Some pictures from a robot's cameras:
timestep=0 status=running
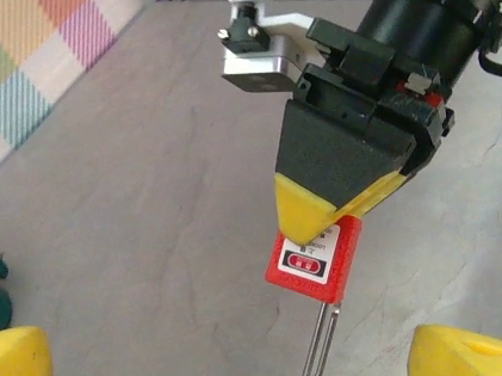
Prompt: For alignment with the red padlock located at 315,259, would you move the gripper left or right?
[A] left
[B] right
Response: [B] right

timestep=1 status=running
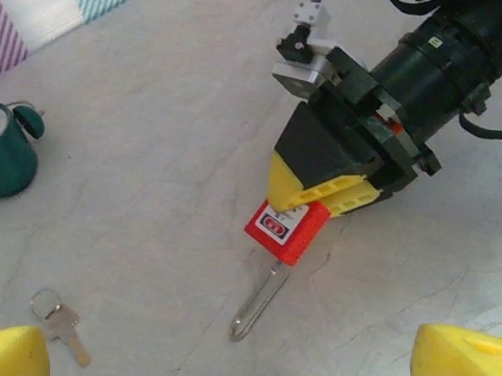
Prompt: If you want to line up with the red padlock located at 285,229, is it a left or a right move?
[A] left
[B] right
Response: [B] right

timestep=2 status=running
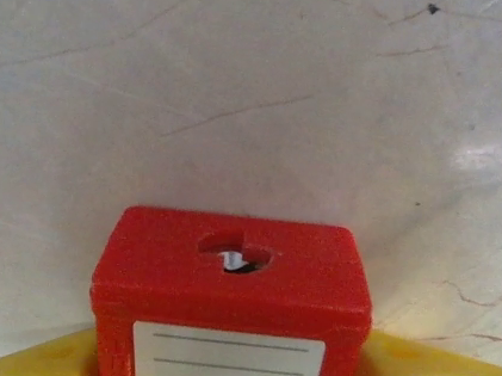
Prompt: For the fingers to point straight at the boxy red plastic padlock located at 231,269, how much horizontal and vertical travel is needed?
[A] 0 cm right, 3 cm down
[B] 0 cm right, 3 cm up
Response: [B] 0 cm right, 3 cm up

